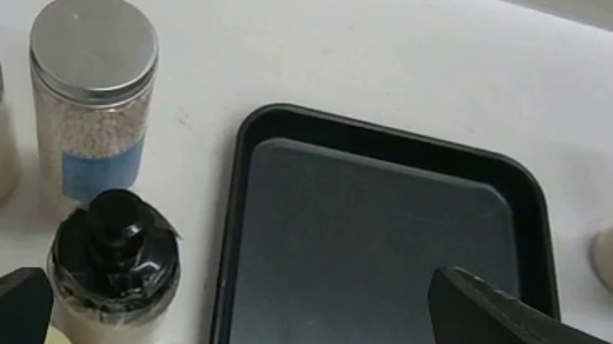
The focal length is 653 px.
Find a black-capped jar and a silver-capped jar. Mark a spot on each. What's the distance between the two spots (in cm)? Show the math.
Black-capped jar: at (118, 277), depth ≈ 29.2 cm
Silver-capped jar: at (92, 99), depth ≈ 29.4 cm
Offset in the image plane ≈ 8.1 cm
Depth offset = 29.4 − 29.2 = 0.2 cm
Total distance = √(offset in the image plane² + depth offset²) = √(8.1² + 0.2²) = 8.1 cm
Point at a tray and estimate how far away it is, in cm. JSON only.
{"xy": [381, 136], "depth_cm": 48.1}
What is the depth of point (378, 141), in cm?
48.4
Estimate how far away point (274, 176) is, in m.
0.47
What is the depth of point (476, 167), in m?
0.50
